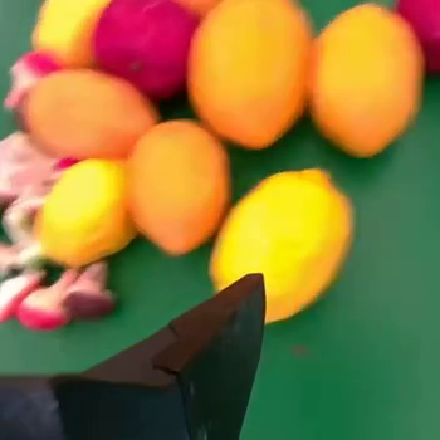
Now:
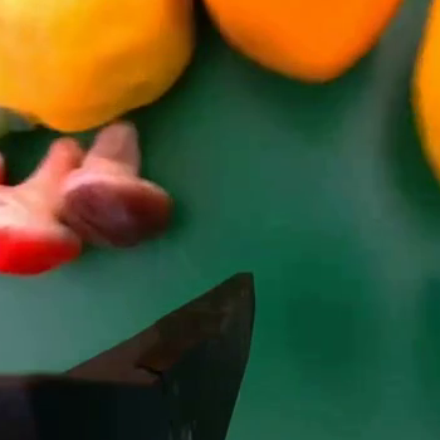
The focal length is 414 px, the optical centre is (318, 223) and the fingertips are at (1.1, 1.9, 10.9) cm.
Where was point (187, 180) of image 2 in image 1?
[128, 290]
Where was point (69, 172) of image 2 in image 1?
[70, 284]
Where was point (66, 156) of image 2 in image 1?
[71, 277]
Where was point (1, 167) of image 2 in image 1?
[40, 280]
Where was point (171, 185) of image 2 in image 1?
[119, 292]
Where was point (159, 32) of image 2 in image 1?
[118, 230]
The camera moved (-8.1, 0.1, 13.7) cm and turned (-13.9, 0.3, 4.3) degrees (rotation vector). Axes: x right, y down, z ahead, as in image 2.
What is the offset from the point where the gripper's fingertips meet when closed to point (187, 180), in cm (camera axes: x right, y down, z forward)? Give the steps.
Same point in image 1: (128, 290)
Lens distortion: small
Corrected for the turn = (128, 290) rotated by (13.9, -0.3, -4.3) degrees = (130, 203)
Disparity in x = 130 - 187 = -57 px
Pixels from centre = 130 - 318 = -188 px
Depth = (focal length * move right - pixels from centre * move ahead) / disparity = (414 * (-8.1) - (-188) * 13.7) / (-57) = (-3353.4 - (-2575.6)) / (-57) = -777.8 / (-57) = 13.6 cm
Right of the camera = (x - centre x) * depth / focal length = (187 - 318) * 13.6 / 414 = -4.3 cm
Down from the camera = (y - centre y) * depth / focal length = (180 - 223) * 13.6 / 414 = -1.4 cm
Offset = (right, down, depth) - fingertips = (-4.3, -1.4, 13.6) - (1.1, 1.9, 10.9) = (-5.4, -3.3, 2.7) cm
If I closed now, would that point be between the fingertips? no
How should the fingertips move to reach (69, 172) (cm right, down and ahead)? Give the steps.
Same point in image 1: (70, 284)
Lens distortion: small
Corrected for the turn = (70, 284) rotated by (13.9, -0.3, -4.3) degrees = (71, 202)
Disparity in y = 202 - 172 = 30 px
Pixels from centre = 202 - 223 = -21 px
Depth = (focal length * move down - pixels from centre * move ahead) / disparity = (414 * 0.1 - (-21) * 13.7) / 30 = (41.4 - (-287.7)) / 30 = 329.1 / 30 = 11.0 cm
Right of the camera = (x - centre x) * depth / focal length = (69 - 318) * 11.0 / 414 = -6.6 cm
Down from the camera = (y - centre y) * depth / focal length = (172 - 223) * 11.0 / 414 = -1.4 cm
Offset = (right, down, depth) - fingertips = (-6.6, -1.4, 11.0) - (1.1, 1.9, 10.9) = (-7.7, -3.3, 0.1) cm
If I closed now, would that point be between the fingertips? no
